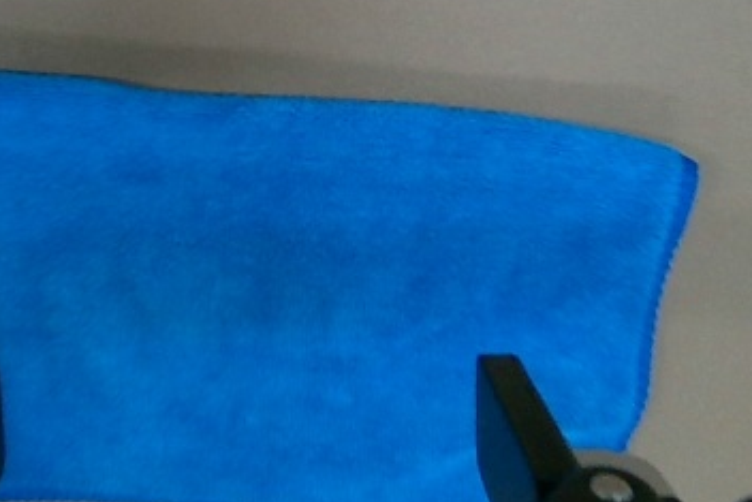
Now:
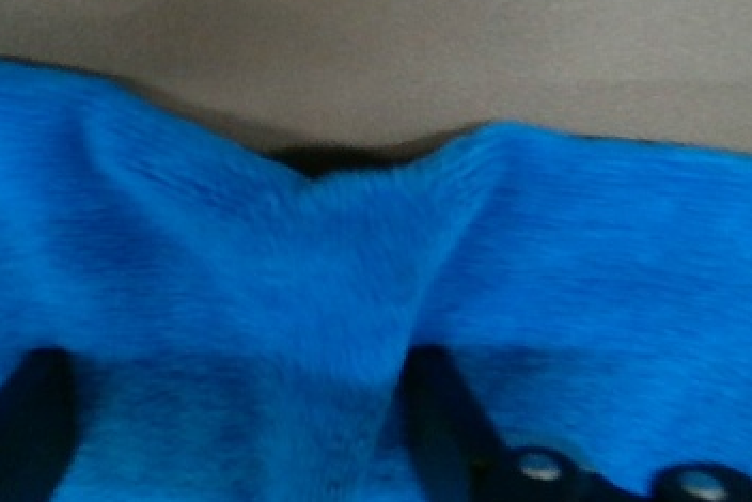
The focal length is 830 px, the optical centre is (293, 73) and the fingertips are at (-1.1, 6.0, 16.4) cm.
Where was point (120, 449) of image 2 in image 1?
[149, 292]
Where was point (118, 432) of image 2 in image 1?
[147, 281]
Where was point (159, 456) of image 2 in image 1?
[171, 294]
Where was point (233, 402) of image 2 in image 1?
[210, 259]
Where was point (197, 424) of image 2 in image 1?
[191, 273]
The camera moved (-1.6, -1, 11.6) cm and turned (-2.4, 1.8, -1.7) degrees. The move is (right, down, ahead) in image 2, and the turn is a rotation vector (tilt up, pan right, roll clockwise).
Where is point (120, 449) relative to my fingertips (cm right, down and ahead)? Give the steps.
In image 1: (149, 292)
Lens distortion: small
Without the rotation = (149, 292) rotated by (2.4, -1.8, 1.7) degrees = (118, 252)
Disparity in y = 252 − 449 = -197 px
Pixels from centre = 252 − 73 = 179 px
Depth = (focal length × move down − pixels from centre × move ahead) ÷ disparity = (830 × (-1) − 179 × 11.6) ÷ (-197) = (-830 − 2076.4) ÷ (-197) = -2906.4 ÷ (-197) = 14.8 cm
Right of the camera = (x − centre x) × depth ÷ focal length = (120 − 293) × 14.8 ÷ 830 = -3.1 cm
Down from the camera = (y − centre y) × depth ÷ focal length = (449 − 73) × 14.8 ÷ 830 = 6.7 cm
From the fingertips = (right, down, depth) − fingertips = (-3.1, 6.7, 14.8) − (-1.1, 6.0, 16.4) = (-2.0, 0.7, -1.6) cm
Between the fingers? maybe
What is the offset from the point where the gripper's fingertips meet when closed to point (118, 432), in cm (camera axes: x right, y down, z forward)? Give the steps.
In image 1: (147, 281)
Lens distortion: small
Without the rotation = (147, 281) rotated by (2.4, -1.8, 1.7) degrees = (116, 241)
Disparity in y = 241 − 432 = -191 px
Pixels from centre = 241 − 73 = 168 px
Depth = (focal length × move down − pixels from centre × move ahead) ÷ disparity = (830 × (-1) − 168 × 11.6) ÷ (-191) = (-830 − 1948.8) ÷ (-191) = -2778.8 ÷ (-191) = 14.5 cm
Right of the camera = (x − centre x) × depth ÷ focal length = (118 − 293) × 14.5 ÷ 830 = -3.1 cm
Down from the camera = (y − centre y) × depth ÷ focal length = (432 − 73) × 14.5 ÷ 830 = 6.3 cm
From the fingertips = (right, down, depth) − fingertips = (-3.1, 6.3, 14.5) − (-1.1, 6.0, 16.4) = (-2.0, 0.3, -1.9) cm
Between the fingers? maybe
